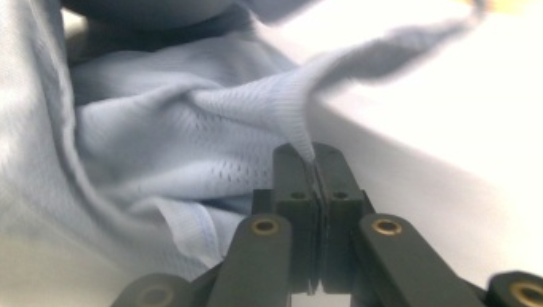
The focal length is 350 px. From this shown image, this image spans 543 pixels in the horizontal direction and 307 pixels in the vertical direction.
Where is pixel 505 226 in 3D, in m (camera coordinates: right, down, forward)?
(0.116, 0.036, 0.170)

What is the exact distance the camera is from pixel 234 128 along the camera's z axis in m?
0.130

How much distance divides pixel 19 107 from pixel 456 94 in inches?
9.46

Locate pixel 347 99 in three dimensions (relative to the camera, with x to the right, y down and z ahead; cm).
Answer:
(5.1, -3.6, 23.1)

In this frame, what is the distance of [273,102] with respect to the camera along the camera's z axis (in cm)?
10.9

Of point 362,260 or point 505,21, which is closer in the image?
point 362,260

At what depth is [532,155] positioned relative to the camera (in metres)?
0.198

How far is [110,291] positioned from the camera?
0.513 feet

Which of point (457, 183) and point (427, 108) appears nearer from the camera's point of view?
point (457, 183)

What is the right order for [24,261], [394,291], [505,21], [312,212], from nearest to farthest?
[394,291] → [312,212] → [24,261] → [505,21]

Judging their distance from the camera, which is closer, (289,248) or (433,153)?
(289,248)

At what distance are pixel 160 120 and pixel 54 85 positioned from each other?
0.137 ft

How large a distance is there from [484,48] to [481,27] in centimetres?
3.0

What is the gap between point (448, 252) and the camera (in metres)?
0.163

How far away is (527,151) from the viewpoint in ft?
0.653

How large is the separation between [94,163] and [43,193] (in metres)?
0.022

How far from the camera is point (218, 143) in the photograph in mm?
133

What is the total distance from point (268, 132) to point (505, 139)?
163 mm

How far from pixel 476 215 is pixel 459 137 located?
0.176 feet

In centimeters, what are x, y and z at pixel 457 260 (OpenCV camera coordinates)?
(8.7, 5.0, 16.1)

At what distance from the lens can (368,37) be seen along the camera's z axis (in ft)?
0.905

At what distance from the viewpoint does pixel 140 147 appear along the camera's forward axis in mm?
135

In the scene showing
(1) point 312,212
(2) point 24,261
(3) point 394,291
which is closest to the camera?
(3) point 394,291
